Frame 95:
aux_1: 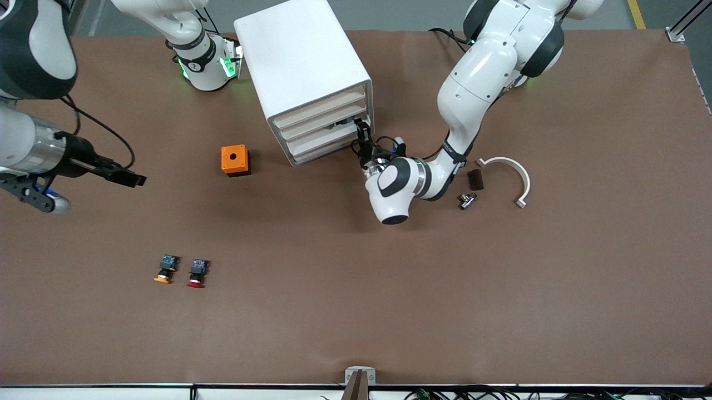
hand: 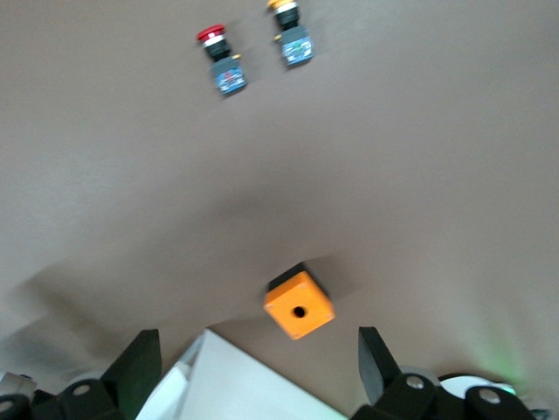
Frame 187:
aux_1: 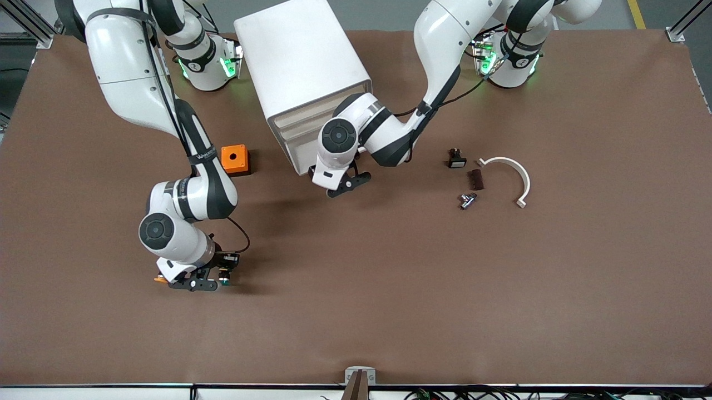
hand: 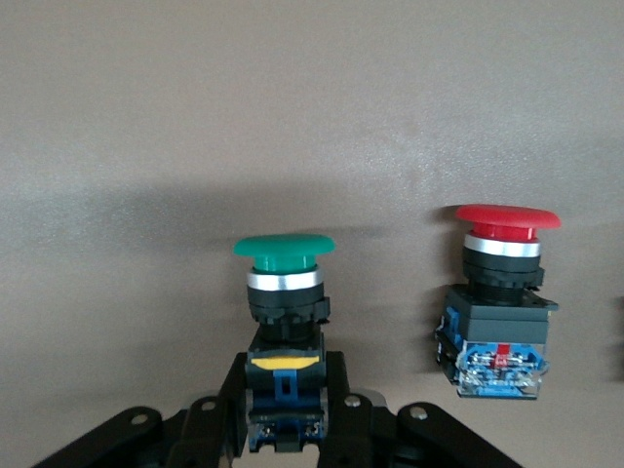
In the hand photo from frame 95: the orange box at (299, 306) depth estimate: 20.2 in.
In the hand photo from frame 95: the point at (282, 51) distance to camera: 17.2 in.
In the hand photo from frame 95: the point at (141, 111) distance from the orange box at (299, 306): 14.2 in.
